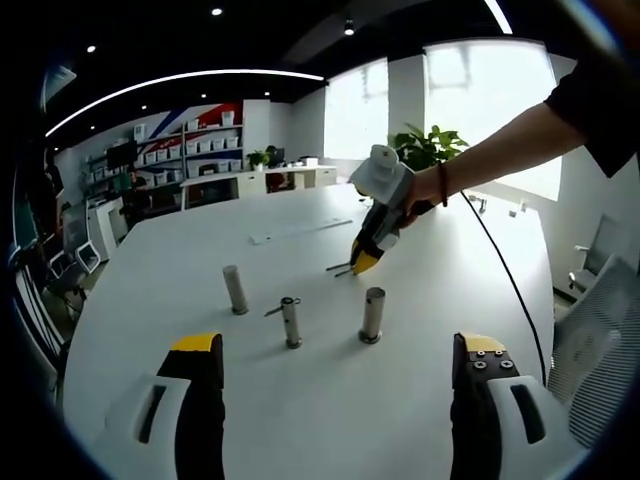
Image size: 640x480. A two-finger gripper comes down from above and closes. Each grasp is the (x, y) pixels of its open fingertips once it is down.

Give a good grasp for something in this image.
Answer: [[220, 293], [250, 285]]

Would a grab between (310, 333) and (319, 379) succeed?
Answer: No

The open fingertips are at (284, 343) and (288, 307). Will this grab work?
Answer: Yes

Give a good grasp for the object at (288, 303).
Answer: [[278, 330], [298, 317]]

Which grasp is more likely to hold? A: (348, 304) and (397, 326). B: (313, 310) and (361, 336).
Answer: A

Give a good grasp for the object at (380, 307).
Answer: [[353, 312], [391, 317]]

